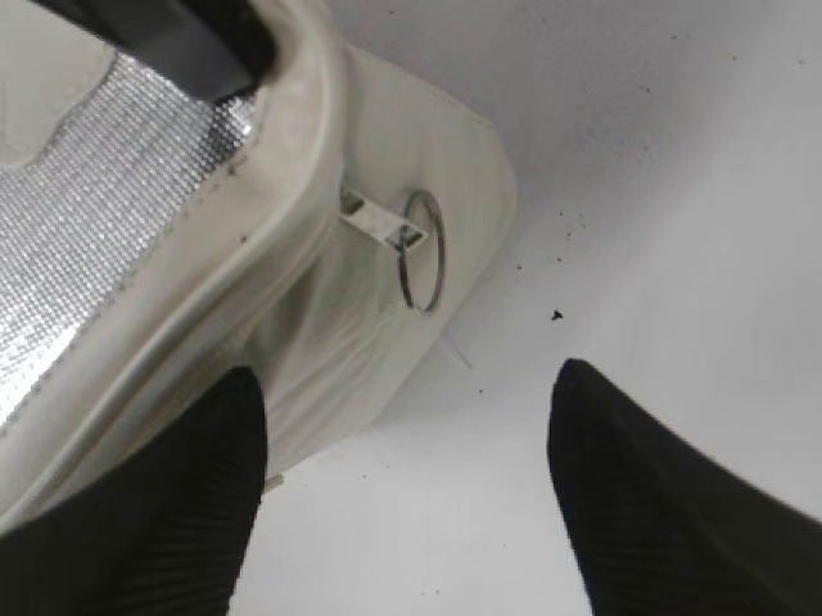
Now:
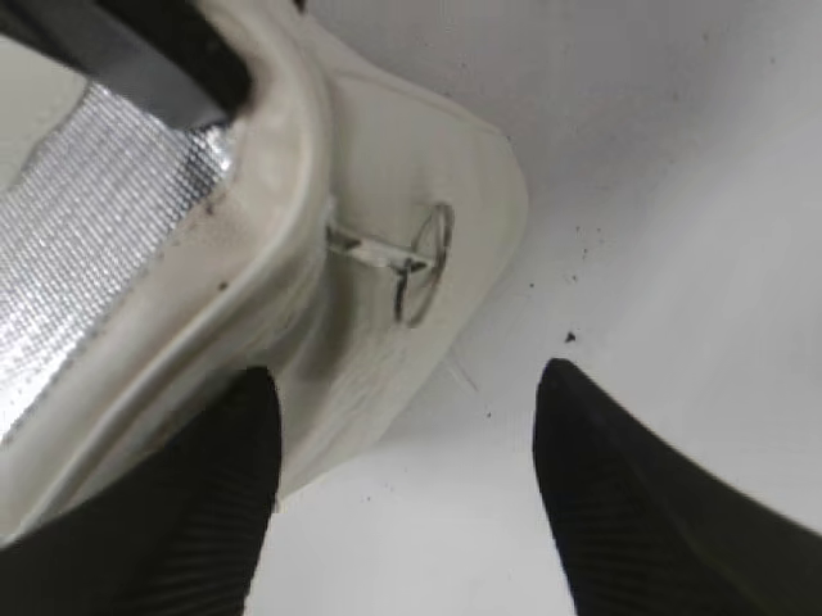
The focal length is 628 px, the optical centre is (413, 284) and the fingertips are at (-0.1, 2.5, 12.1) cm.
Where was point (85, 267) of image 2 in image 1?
[112, 228]
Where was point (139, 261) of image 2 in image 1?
[164, 219]
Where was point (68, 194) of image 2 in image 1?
[95, 163]
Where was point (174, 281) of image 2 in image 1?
[198, 236]
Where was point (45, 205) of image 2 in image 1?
[72, 174]
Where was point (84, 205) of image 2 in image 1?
[110, 172]
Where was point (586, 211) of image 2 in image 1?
[569, 198]
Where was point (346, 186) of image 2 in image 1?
[354, 154]
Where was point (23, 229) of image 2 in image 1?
[51, 196]
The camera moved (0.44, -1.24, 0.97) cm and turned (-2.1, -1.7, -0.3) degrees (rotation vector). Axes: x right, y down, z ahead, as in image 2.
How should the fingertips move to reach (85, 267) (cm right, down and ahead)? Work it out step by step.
Match in image 1: (112, 228)
Lens distortion: small
With the camera's turn undone = (112, 228) rotated by (2.1, 1.7, 0.3) degrees = (134, 204)
Disparity in y = 204 - 267 = -63 px
Pixels from centre = 204 - 284 = -80 px
Depth = (focal length * move down - pixels from centre * move ahead) / disparity = (628 * (-1.24) - (-80) * 0.97) / (-63) = (-778.72 - (-77.6)) / (-63) = -701.12 / (-63) = 11.1 cm
Right of the camera = (x - centre x) * depth / focal length = (85 - 413) * 11.1 / 628 = -5.8 cm
Down from the camera = (y - centre y) * depth / focal length = (267 - 284) * 11.1 / 628 = -0.3 cm
Offset = (right, down, depth) - fingertips = (-5.8, -0.3, 11.1) - (-0.1, 2.5, 12.1) = (-5.7, -2.8, -1.0) cm
Between the fingers? no
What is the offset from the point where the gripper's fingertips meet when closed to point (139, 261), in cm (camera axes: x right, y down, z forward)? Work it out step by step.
Match in image 1: (164, 219)
Lens distortion: small
With the camera's turn undone = (164, 219) rotated by (2.1, 1.7, 0.3) degrees = (185, 195)
Disparity in y = 195 - 261 = -66 px
Pixels from centre = 195 - 284 = -89 px
Depth = (focal length * move down - pixels from centre * move ahead) / disparity = (628 * (-1.24) - (-89) * 0.97) / (-66) = (-778.72 - (-86.33)) / (-66) = -692.39 / (-66) = 10.5 cm
Right of the camera = (x - centre x) * depth / focal length = (139 - 413) * 10.5 / 628 = -4.6 cm
Down from the camera = (y - centre y) * depth / focal length = (261 - 284) * 10.5 / 628 = -0.4 cm
Offset = (right, down, depth) - fingertips = (-4.6, -0.4, 10.5) - (-0.1, 2.5, 12.1) = (-4.5, -2.9, -1.6) cm
Between the fingers? no
